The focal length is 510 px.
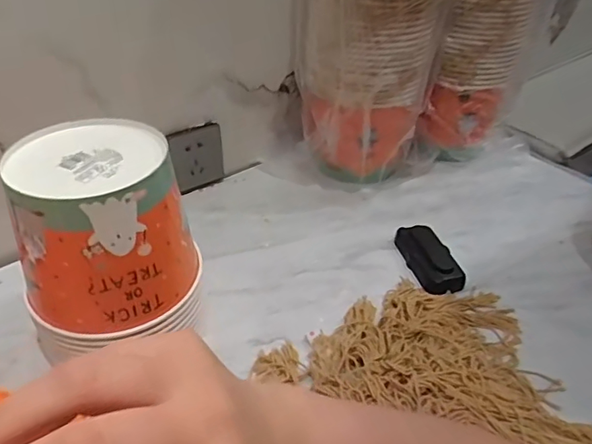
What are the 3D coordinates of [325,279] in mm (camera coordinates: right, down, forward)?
(34, 67, 603)

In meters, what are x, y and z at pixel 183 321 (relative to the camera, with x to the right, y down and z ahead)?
(-0.105, 0.093, 0.481)

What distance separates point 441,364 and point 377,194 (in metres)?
0.337

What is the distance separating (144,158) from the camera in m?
0.436

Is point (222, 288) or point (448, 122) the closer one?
point (222, 288)

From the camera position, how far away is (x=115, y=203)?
38.9 cm

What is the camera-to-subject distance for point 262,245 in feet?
2.158

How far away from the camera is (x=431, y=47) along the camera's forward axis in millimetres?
638

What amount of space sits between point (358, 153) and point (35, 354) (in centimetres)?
45.8

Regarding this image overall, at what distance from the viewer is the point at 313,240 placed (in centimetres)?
67.4

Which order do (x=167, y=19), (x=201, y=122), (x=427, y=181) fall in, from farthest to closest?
(x=427, y=181) → (x=201, y=122) → (x=167, y=19)

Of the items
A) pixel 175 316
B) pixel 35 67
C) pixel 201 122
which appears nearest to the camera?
pixel 175 316

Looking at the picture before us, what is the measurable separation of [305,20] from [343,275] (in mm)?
327

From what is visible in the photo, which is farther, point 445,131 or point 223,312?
point 445,131

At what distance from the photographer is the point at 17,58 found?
516 millimetres

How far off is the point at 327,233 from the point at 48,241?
0.375m

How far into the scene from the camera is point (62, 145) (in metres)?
0.444

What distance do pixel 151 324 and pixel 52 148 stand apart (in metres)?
0.173

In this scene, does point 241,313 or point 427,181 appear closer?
point 241,313

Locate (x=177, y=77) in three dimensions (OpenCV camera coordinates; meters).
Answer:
(-0.149, -0.182, 0.647)

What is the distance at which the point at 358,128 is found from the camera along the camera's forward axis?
66.9 centimetres

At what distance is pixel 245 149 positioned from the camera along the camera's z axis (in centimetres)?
77.4

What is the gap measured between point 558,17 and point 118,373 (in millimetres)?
1585
